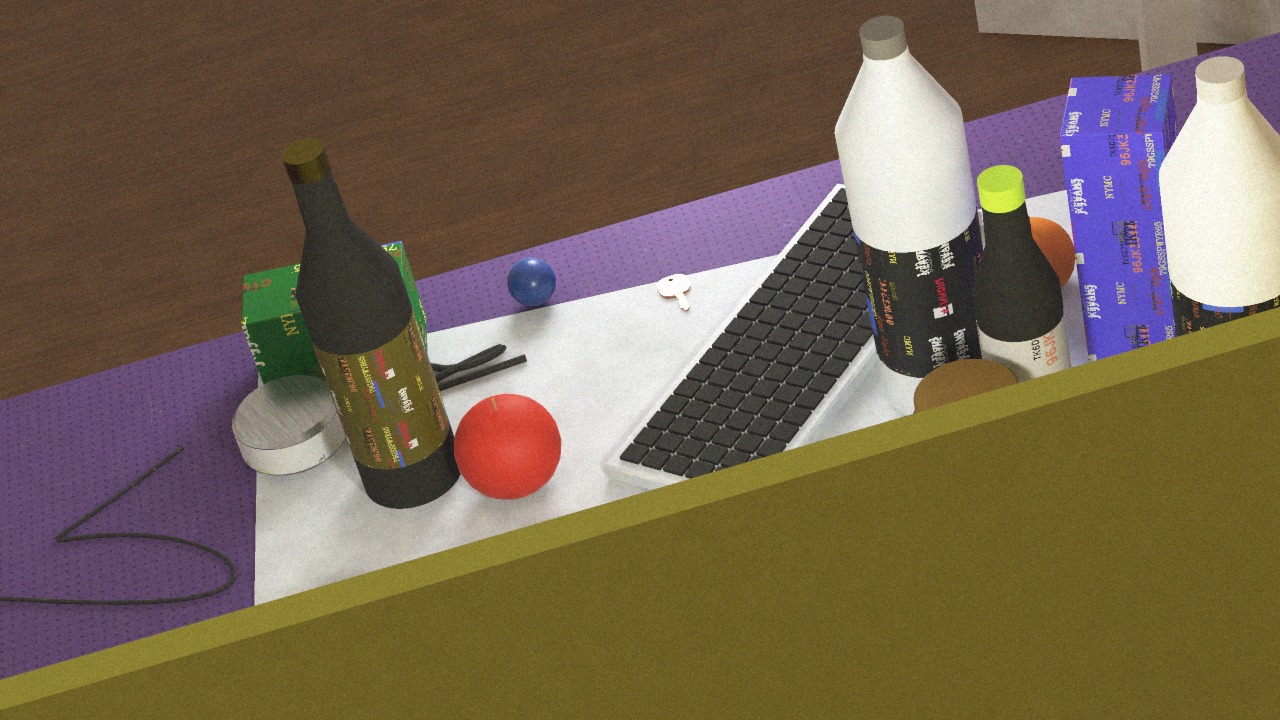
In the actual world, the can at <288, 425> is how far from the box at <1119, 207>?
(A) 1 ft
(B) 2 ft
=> (B) 2 ft
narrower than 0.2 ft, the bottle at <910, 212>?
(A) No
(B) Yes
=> (A) No
